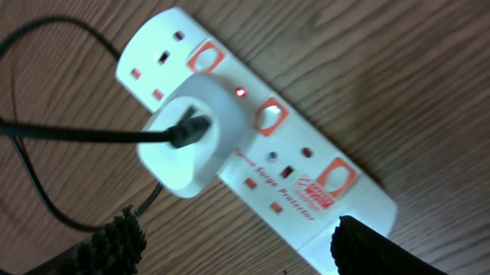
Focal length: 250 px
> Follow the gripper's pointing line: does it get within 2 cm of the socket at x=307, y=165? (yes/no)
no
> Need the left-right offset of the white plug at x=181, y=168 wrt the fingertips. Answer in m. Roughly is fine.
left: 0.03 m
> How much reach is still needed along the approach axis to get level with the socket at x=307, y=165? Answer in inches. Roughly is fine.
2 in
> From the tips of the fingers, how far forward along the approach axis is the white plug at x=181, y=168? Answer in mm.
40 mm
